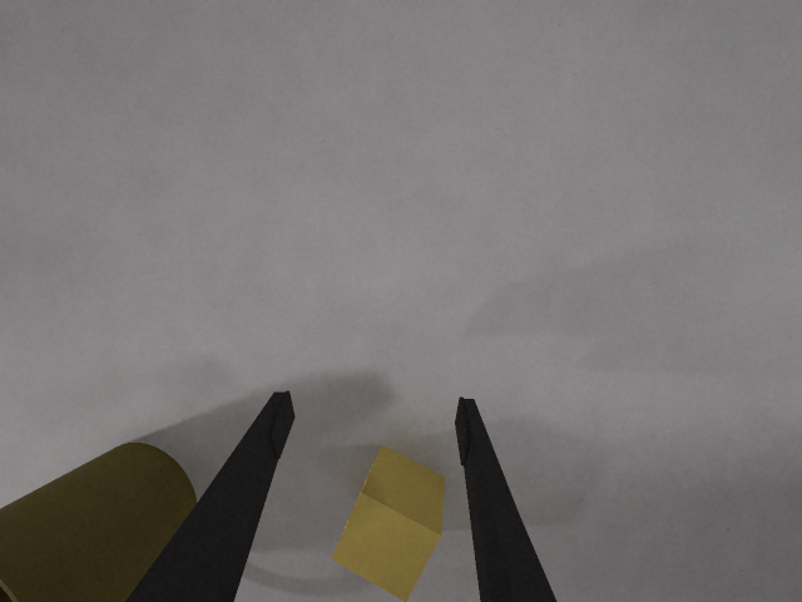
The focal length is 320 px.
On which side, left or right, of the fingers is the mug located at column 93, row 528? left
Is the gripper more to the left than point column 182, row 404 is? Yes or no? no
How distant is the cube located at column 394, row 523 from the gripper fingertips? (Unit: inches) 2.1
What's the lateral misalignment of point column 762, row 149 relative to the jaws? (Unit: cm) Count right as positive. 16.7
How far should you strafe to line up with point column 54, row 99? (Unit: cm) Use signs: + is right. -20.5
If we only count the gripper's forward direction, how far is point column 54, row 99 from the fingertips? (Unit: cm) 13.2
